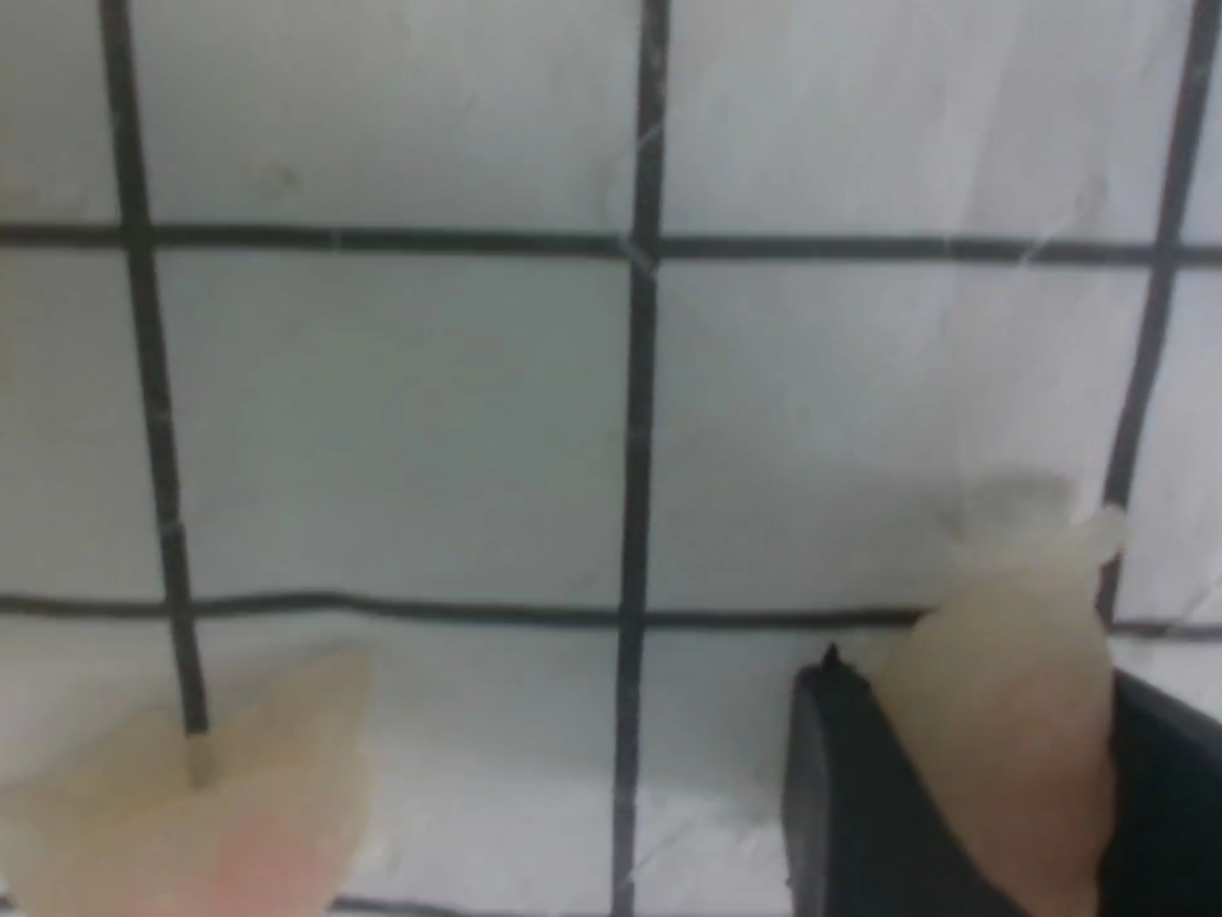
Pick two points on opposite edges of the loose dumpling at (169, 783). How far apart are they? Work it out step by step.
Actual span ~ 4.2 cm
Endpoints: (10, 783), (372, 783)
Span in the image = 372 - 10 = 362 px
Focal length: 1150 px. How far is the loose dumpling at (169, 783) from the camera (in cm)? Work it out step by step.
Depth = focal length * actual span / span in the image = 1150 * 4.2 / 362 = 13.3 cm
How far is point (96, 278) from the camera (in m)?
0.114
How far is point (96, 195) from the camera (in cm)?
11.2
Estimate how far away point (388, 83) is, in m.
0.107
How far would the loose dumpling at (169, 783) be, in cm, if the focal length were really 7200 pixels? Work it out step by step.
Depth = focal length * actual span / span in the image = 7200 * 4.2 / 362 = 83.5 cm
